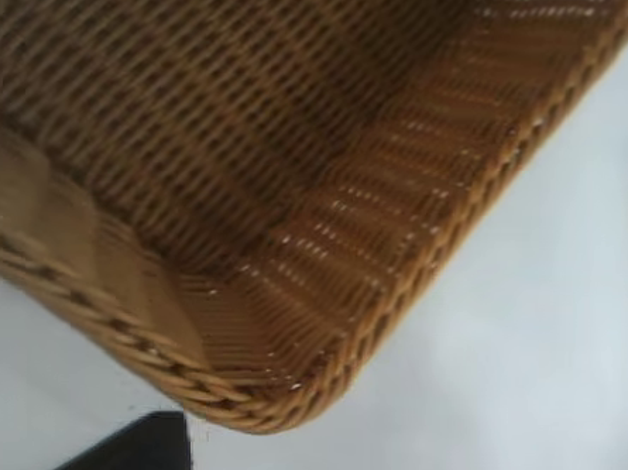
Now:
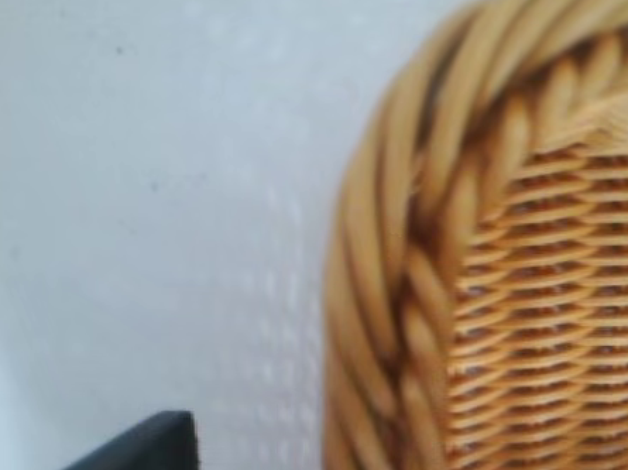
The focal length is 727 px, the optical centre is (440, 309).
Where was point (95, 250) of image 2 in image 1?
out of view
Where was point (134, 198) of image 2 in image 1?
out of view
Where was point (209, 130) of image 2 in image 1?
out of view
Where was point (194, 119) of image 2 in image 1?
out of view
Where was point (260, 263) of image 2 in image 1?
out of view
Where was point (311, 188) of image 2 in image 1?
out of view
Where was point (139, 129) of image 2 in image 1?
out of view
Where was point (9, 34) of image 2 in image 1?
out of view
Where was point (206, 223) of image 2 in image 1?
out of view
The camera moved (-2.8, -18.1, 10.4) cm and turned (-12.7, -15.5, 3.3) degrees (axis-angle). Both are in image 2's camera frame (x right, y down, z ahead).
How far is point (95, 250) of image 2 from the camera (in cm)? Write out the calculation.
Same point in image 1: out of view, so can't triangulate
Depth by eye: about 15.4 cm
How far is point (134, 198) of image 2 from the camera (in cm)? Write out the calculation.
Same point in image 1: out of view, so can't triangulate
Depth by eye: about 15.3 cm
